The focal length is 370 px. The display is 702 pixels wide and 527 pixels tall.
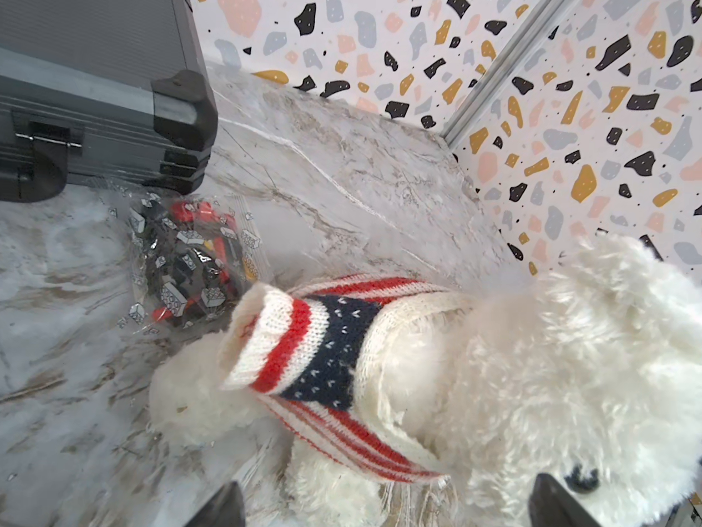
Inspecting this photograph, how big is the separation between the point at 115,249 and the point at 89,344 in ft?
0.258

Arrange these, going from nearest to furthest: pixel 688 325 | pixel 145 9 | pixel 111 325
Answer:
pixel 688 325 → pixel 111 325 → pixel 145 9

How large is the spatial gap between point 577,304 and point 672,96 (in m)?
0.688

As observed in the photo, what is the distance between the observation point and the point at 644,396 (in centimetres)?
10.5

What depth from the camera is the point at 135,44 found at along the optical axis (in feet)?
1.048

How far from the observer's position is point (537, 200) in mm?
733

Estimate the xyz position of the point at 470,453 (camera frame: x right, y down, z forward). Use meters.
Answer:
(0.044, 0.065, 0.130)

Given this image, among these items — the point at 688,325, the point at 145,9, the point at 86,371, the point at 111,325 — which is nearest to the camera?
the point at 688,325

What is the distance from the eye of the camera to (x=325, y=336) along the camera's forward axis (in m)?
0.148

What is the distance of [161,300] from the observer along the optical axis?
28.5 centimetres

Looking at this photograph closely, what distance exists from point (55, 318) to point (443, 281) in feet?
1.370

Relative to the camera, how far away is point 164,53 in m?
0.331

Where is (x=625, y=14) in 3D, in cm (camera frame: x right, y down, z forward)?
(46.9, -39.4, 62.0)

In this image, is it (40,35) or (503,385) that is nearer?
(503,385)

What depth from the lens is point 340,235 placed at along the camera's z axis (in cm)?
46.8

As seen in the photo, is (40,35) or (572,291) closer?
(572,291)

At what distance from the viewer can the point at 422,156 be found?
2.347 ft

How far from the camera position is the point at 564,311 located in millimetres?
124

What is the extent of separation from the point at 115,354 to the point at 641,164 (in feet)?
2.531

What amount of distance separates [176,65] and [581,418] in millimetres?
363

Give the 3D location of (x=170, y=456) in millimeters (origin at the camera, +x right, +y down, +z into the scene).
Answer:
(-120, 122, 257)

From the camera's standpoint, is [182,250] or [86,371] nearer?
[86,371]

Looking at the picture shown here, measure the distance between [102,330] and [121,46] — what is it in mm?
198
